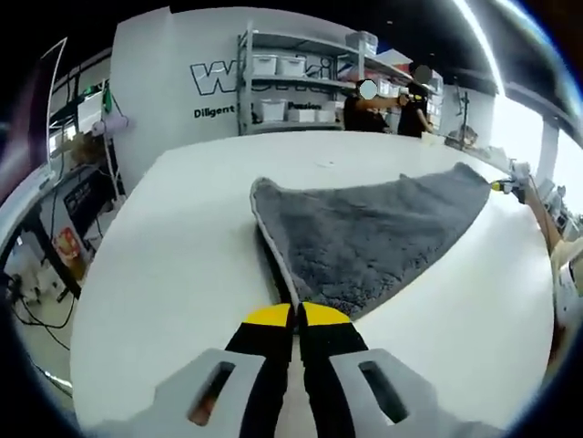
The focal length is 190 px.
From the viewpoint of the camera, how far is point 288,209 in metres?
0.232

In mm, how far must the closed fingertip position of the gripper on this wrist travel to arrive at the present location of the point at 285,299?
19

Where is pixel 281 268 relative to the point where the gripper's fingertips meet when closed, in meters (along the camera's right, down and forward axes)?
(-0.009, -0.008, 0.036)

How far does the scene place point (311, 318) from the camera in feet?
0.294

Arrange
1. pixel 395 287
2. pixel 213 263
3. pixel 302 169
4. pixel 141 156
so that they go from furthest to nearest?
pixel 141 156 > pixel 302 169 > pixel 213 263 > pixel 395 287

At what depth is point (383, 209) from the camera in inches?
9.36

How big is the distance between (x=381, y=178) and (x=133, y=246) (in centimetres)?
45.0

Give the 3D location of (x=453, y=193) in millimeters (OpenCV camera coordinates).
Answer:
(342, -53, 310)

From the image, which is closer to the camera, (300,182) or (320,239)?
(320,239)

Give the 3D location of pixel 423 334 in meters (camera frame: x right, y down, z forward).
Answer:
(0.099, 0.089, 0.104)

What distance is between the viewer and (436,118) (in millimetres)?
3307

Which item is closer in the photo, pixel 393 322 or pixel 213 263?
pixel 393 322

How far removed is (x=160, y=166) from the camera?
0.501 m

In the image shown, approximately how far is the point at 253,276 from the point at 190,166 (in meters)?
0.430

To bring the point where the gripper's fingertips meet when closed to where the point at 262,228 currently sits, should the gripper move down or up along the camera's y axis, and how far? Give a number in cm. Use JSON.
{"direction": "up", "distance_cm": 4.0}

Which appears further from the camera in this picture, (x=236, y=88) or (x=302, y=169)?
(x=236, y=88)

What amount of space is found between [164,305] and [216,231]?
0.362 feet

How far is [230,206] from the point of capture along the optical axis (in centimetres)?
26.8

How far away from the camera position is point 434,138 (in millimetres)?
1083

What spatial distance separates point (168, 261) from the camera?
0.170 m

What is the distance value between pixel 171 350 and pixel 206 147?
2.443ft

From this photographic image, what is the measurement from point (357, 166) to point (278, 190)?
0.854 ft

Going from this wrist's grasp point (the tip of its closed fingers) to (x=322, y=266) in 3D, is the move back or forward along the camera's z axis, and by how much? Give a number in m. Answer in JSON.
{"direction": "forward", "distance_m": 0.039}

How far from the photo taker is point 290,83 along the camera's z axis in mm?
2217

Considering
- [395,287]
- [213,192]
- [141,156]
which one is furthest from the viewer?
[141,156]

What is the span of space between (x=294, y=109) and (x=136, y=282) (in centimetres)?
286.5

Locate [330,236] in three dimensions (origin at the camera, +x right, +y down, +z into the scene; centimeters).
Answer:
(3.7, 1.9, 19.6)
